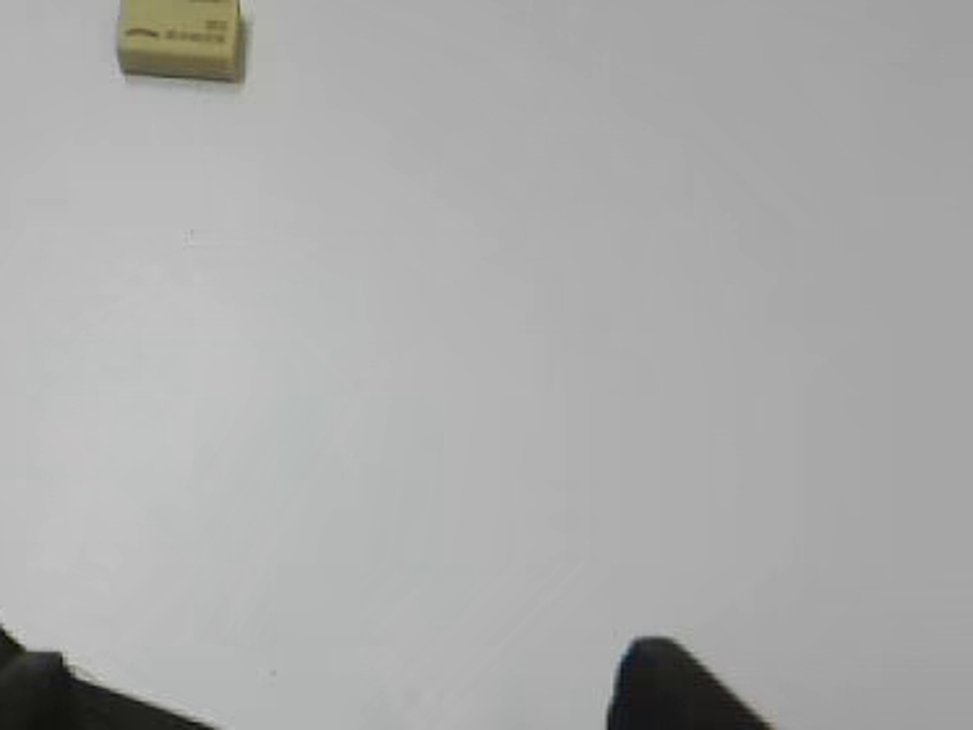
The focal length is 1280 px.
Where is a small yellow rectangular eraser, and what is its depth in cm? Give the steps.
Position in the image: (178, 32)
Edge pixels: (118, 27), (240, 36)
Size in the image = √((240 - 118)² + (36 - 27)²) = 122 px
Physical size ≈ 3.2 cm
Distance = focal length × physical size / size in the image = 1280 × 3.2 / 122 = 33.6 cm
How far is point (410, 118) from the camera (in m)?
0.347
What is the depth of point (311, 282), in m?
0.333
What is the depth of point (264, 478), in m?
0.317
